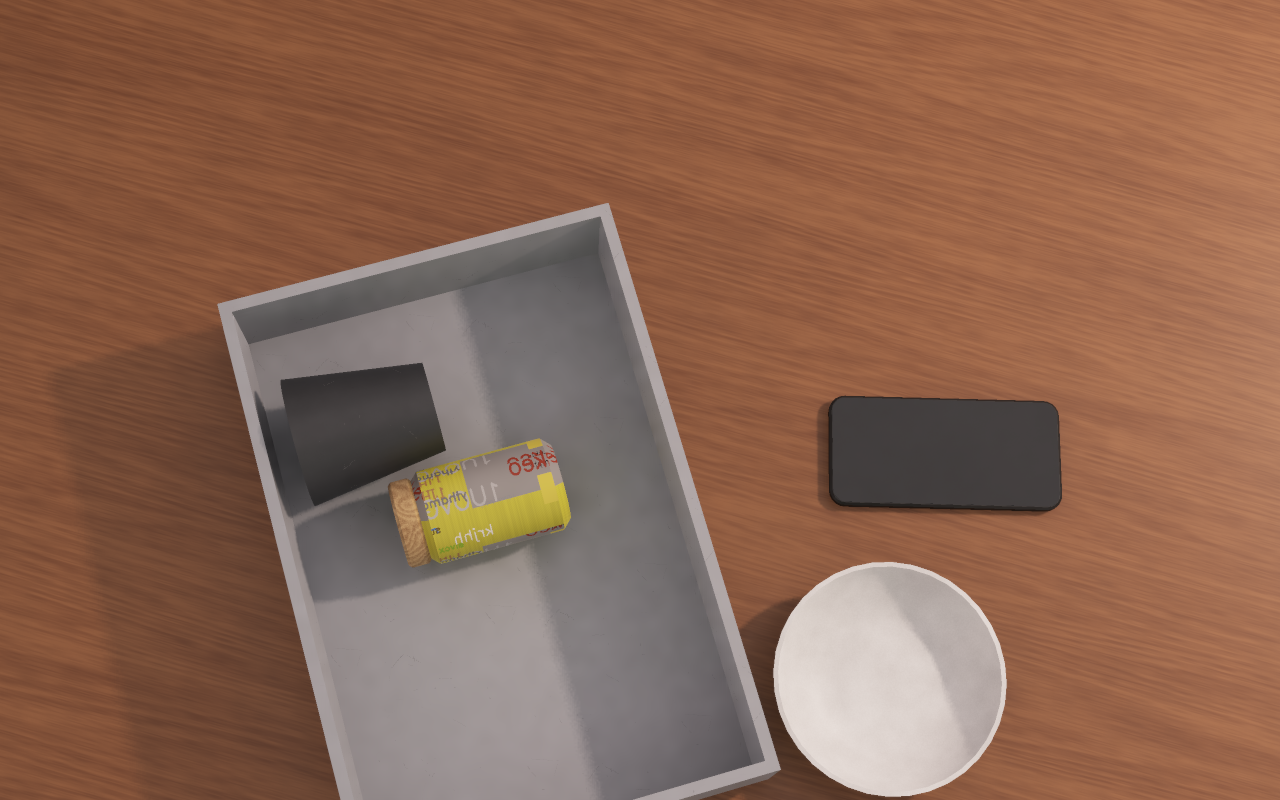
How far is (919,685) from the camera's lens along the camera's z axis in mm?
1297

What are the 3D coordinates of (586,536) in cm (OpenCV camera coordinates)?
(-3.5, 9.0, 131.5)

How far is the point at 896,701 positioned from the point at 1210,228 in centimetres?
40.5

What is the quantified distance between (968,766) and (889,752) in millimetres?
54

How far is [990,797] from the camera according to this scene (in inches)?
50.57

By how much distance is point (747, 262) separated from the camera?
4.504 feet

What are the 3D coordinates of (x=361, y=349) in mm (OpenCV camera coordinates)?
(-188, -34, 1342)

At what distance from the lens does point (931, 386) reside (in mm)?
1355

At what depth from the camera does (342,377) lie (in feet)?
4.160

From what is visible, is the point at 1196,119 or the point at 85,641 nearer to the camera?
the point at 85,641

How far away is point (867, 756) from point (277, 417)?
0.447 m

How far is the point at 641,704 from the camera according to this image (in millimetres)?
1288

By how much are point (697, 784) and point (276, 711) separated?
281 millimetres

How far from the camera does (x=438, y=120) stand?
1391 mm

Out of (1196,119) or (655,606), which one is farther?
(1196,119)

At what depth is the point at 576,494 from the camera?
132.2 cm
